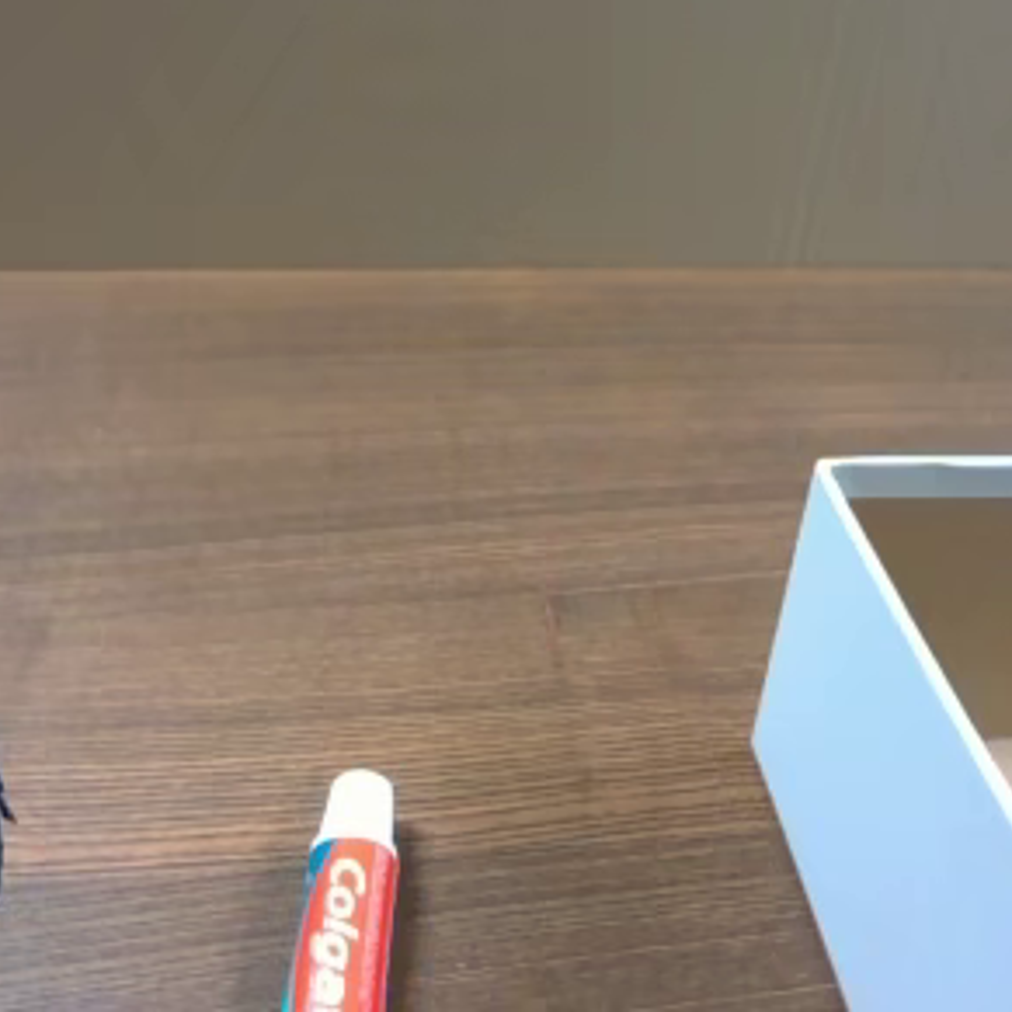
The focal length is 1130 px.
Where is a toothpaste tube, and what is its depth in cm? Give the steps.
Position in the image: (356, 940)
Opposite edges: (306, 888), (392, 897)
Size in the image = sqrt((392 - 306)**2 + (897 - 888)**2) = 86 px
Actual size ~ 2.0 cm
Depth = focal length * actual size / size in the image = 1130 * 2.0 / 86 = 26.3 cm
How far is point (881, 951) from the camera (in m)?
0.239
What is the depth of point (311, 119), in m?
0.569
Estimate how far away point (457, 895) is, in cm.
28.3
